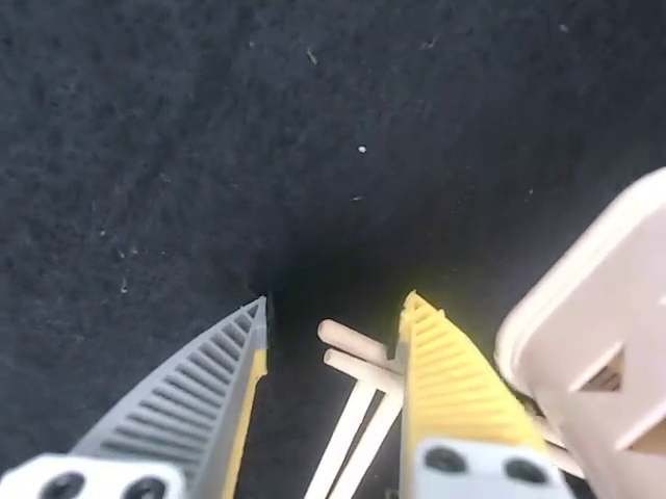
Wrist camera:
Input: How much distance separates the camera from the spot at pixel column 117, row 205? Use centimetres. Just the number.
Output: 12.1
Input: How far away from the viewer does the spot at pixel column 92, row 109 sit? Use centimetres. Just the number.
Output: 11.1
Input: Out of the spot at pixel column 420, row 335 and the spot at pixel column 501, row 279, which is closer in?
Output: spot at pixel column 420, row 335
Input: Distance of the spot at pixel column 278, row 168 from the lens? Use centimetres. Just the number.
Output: 11.9
